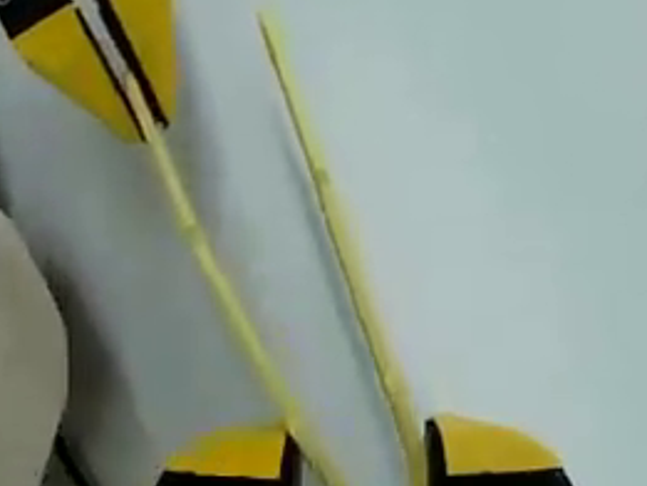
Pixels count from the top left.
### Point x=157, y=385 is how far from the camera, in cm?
17.9 centimeters

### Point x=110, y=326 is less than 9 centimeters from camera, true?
no

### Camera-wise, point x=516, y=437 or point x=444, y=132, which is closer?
point x=516, y=437

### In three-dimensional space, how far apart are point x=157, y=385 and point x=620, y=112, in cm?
20.5 centimeters

